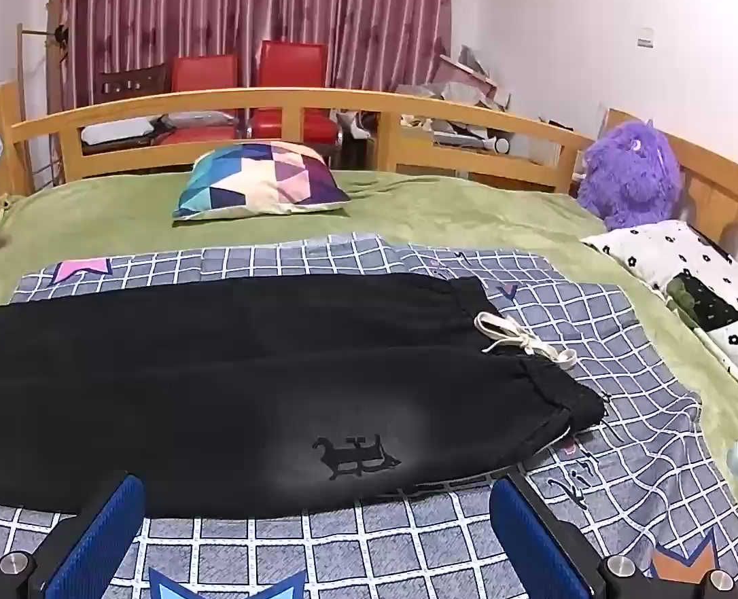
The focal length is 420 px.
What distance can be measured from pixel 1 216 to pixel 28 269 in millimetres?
464

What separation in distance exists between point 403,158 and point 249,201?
1.903 ft

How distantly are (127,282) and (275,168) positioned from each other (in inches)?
17.07

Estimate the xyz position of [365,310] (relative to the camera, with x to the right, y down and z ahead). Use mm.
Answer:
(-5, 14, 532)

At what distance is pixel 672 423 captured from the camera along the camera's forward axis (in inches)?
15.72

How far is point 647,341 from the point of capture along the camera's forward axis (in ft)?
1.804

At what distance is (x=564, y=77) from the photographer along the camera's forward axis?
5.128 ft

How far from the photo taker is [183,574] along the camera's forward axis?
22.7cm

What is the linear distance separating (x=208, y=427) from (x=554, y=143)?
57.01 inches

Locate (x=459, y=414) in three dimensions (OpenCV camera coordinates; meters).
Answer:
(0.090, 0.109, 0.389)

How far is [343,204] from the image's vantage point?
0.893 meters

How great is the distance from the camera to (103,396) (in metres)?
0.340

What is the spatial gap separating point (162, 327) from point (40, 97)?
2552 millimetres

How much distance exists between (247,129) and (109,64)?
1111mm

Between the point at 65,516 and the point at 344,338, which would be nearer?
the point at 65,516

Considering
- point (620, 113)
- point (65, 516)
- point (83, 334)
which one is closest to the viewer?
point (65, 516)

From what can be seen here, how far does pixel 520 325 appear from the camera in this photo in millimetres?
572

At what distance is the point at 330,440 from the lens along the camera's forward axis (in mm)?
348

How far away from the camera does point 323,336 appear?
479 mm

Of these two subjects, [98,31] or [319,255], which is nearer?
[319,255]

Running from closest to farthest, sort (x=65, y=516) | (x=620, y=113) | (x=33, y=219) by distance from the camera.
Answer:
1. (x=65, y=516)
2. (x=33, y=219)
3. (x=620, y=113)

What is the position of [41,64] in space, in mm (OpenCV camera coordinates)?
(-1903, -1572, 1678)

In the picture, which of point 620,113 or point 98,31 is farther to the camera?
point 98,31
